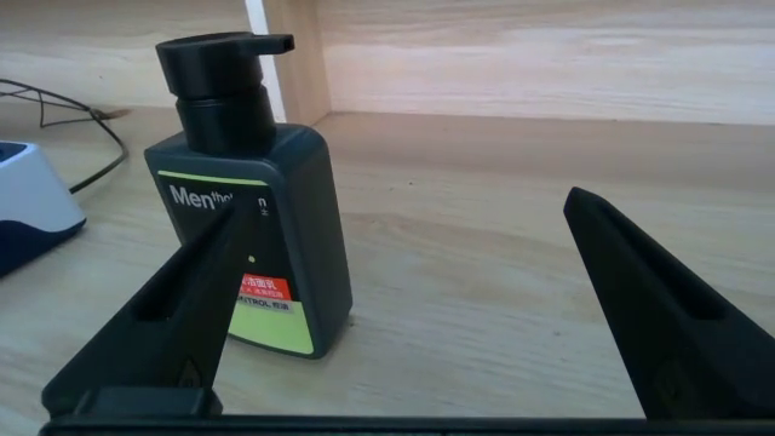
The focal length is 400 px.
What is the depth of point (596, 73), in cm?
34.0
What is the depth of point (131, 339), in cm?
7.0
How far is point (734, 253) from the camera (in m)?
0.218
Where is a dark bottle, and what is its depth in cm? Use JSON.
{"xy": [237, 156], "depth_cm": 13.2}
